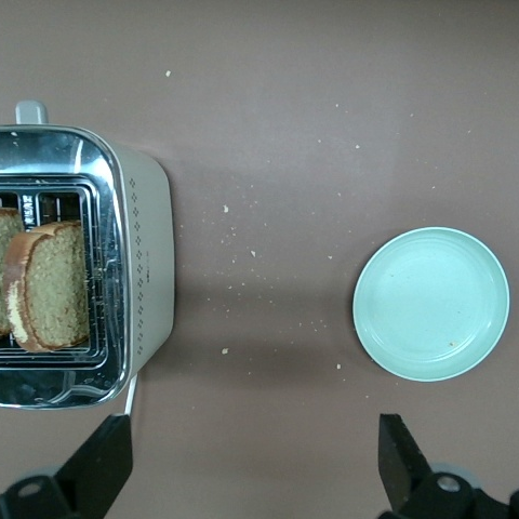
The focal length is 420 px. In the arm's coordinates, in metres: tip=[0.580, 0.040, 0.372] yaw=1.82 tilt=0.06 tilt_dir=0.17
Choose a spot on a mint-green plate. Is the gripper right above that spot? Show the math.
Mint-green plate: pixel (433, 304)
Spot straight below the gripper: (277, 268)
Error right in the picture: about 0.203 m
Error up in the picture: about -0.052 m
Picture right, in the arm's axes = (cos(yaw), sin(yaw)) = (cos(1.82), sin(1.82)) = (-0.247, 0.969)
Picture up, in the arm's axes = (-sin(yaw), cos(yaw)) = (-0.969, -0.247)
Move = error right * picture right + error up * picture up = 0.203 * (-0.247, 0.969) + (-0.052) * (-0.969, -0.247) = (0.000, 0.210) m
Target = tip + move = (0.580, 0.040) + (0.000, 0.210) = (0.580, 0.250) m
Length of the move = sqrt(0.000^2 + 0.210^2) = 0.210 m
Lined up (within 0.02 m)? 0.210 >= 0.02, so no
